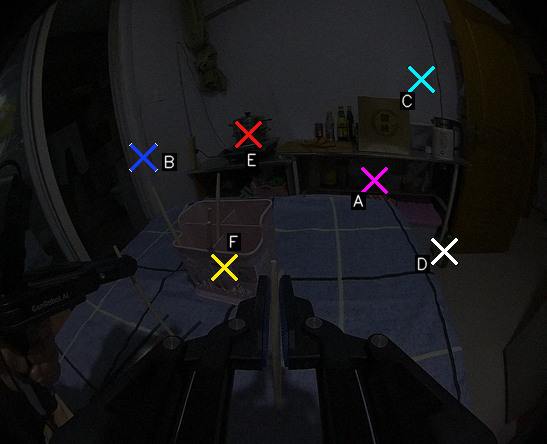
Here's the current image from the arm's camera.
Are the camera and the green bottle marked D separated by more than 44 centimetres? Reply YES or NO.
YES
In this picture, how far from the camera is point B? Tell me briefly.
I'd say 106.2 centimetres.
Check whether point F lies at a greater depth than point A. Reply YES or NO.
NO
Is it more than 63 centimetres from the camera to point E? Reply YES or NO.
YES
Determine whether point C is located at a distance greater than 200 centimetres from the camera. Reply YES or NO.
NO
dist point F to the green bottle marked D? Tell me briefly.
Around 144.1 centimetres.
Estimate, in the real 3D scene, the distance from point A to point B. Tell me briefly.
Around 156.4 centimetres.
